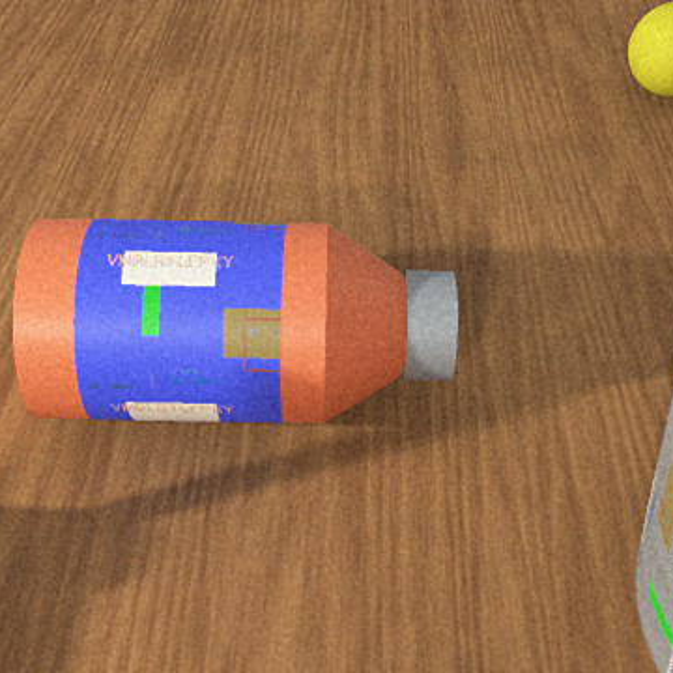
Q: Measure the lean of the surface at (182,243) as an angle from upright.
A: 85°
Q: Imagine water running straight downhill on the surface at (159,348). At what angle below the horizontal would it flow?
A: 67°
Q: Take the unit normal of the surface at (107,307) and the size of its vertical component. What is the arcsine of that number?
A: 44°
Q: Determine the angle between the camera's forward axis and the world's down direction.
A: 52°
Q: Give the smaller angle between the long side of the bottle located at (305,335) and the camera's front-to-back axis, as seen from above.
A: 89°
